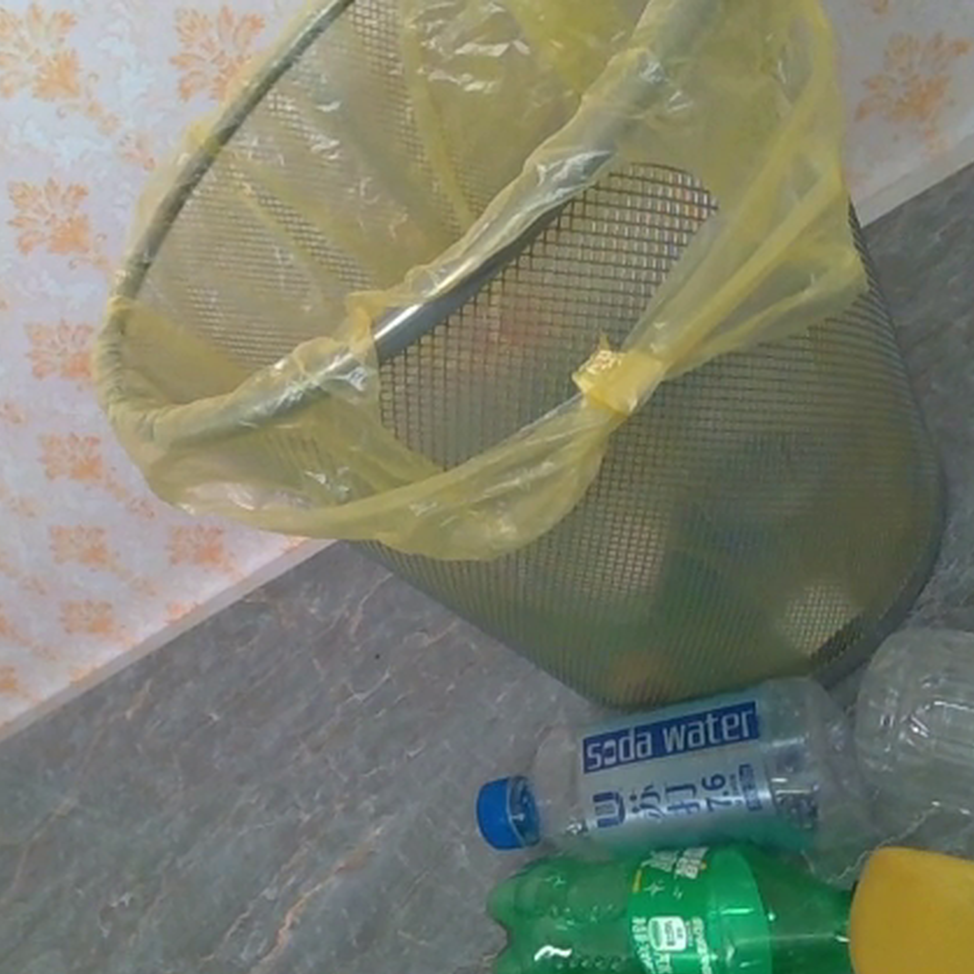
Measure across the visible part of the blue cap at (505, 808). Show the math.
Real span ~ 3.2 cm
Opposite edges: (500, 779), (514, 850)
Span in the image = sqrt((514 - 500)**2 + (850 - 779)**2) = 72 px
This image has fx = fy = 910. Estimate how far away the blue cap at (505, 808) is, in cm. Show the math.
Distance = focal length * real span / span in the image = 910 * 3.2 / 72 = 40.4 cm
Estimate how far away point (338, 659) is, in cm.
61.4
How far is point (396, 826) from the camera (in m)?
0.506
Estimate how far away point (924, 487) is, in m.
0.369
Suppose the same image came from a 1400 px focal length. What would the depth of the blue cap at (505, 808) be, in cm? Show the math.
Distance = focal length * real span / span in the image = 1400 * 3.2 / 72 = 62.2 cm
